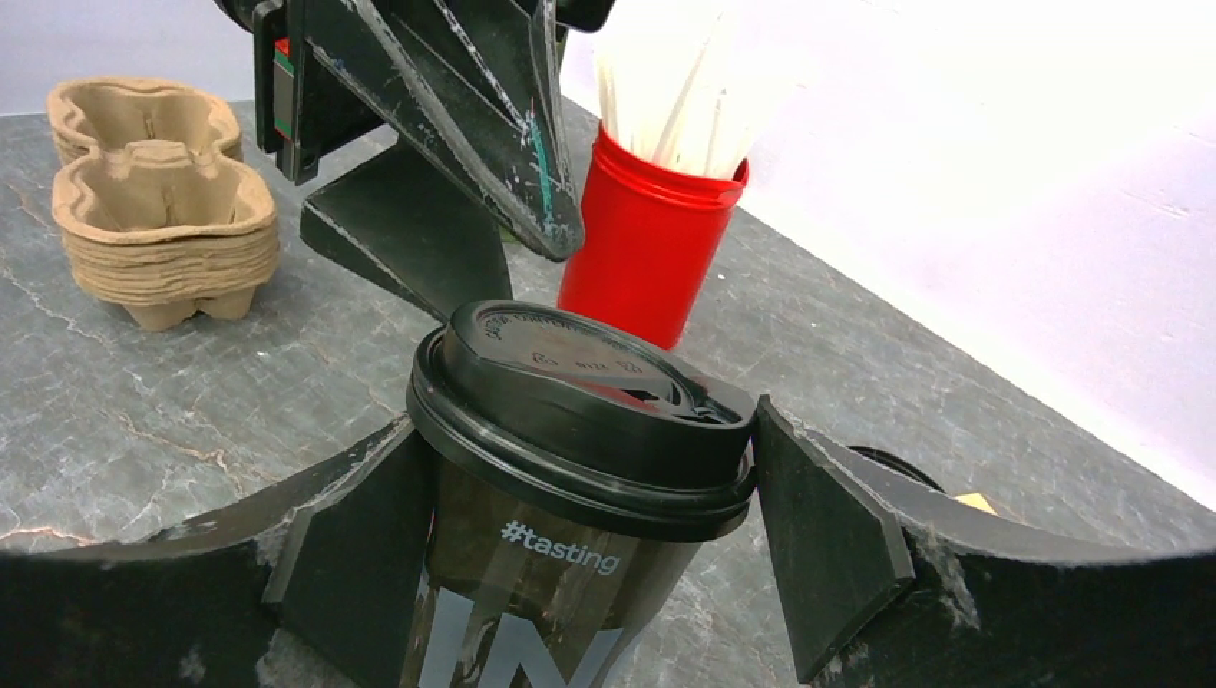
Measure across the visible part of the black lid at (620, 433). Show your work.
Real span ≈ 7.6 cm
Opposite edges: (416, 359), (753, 482)
Span in the image = √((753 - 416)² + (482 - 359)²) = 359 px
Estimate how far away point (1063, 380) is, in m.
0.58
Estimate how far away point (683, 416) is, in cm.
12.9
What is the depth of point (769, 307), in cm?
58.3
